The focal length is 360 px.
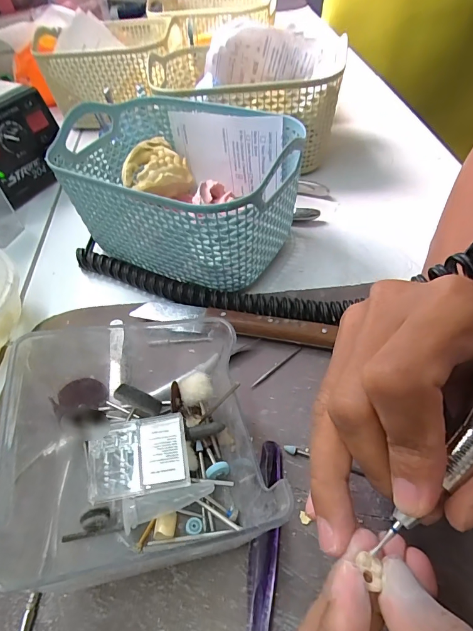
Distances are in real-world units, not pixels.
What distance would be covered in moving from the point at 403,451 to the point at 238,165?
10.03 inches

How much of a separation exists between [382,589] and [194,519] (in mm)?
85

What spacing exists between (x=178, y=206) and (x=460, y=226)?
0.18 m

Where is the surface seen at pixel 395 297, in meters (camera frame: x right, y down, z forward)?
(0.061, -0.006, 0.142)

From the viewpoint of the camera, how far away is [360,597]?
103mm

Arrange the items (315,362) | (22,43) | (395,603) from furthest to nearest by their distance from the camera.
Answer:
(22,43), (315,362), (395,603)

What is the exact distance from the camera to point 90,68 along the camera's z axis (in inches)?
16.48

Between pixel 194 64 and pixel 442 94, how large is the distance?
2.251 feet

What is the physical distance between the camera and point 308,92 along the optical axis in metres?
0.31

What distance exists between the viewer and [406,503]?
0.11 m

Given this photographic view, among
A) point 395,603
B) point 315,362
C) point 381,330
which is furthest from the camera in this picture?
point 315,362

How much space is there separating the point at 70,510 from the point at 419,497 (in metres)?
0.14

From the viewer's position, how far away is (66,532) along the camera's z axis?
149 mm

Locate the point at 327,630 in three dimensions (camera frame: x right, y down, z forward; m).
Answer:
(0.026, 0.091, 0.098)

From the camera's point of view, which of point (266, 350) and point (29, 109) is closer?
point (266, 350)

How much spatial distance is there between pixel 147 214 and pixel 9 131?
0.22 metres

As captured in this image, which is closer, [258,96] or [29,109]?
[258,96]

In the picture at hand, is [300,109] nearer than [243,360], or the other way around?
[243,360]

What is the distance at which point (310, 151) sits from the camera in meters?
0.35

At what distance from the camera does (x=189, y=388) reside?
7.33 inches

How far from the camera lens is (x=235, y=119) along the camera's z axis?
0.28m

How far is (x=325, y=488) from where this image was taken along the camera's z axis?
12.6 cm

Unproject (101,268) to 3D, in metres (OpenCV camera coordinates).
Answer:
(-0.109, -0.036, 0.294)
